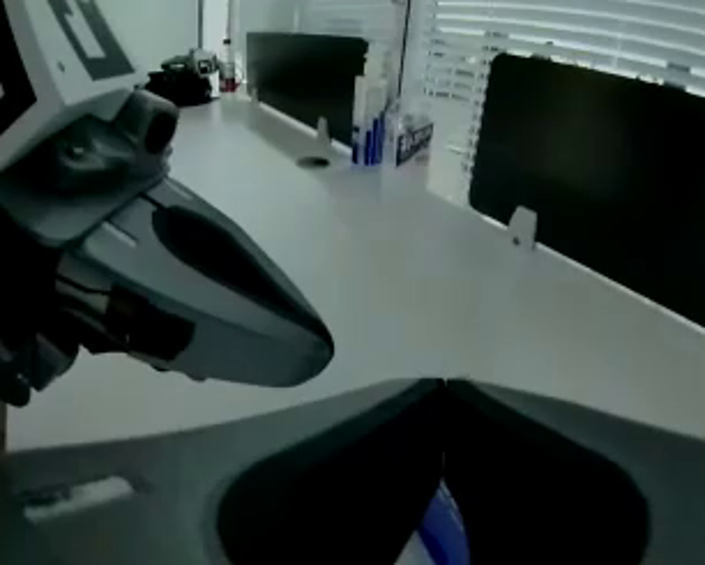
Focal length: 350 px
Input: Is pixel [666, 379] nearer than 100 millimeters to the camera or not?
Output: No.
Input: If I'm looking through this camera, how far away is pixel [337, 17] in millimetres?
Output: 635 millimeters.
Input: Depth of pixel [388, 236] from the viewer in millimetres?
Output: 449 millimeters.
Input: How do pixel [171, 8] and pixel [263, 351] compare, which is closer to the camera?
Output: Pixel [263, 351].
